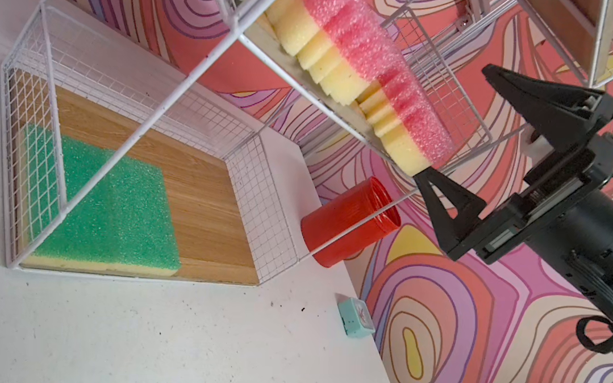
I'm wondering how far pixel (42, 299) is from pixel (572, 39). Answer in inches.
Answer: 18.6 in
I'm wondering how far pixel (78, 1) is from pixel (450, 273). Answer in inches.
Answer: 29.4 in
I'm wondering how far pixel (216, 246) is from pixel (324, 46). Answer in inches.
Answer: 12.3 in
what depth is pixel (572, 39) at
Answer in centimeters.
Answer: 35.8 cm
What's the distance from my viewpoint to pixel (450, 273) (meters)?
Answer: 0.759 m
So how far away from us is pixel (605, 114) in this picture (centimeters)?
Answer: 27.9 cm
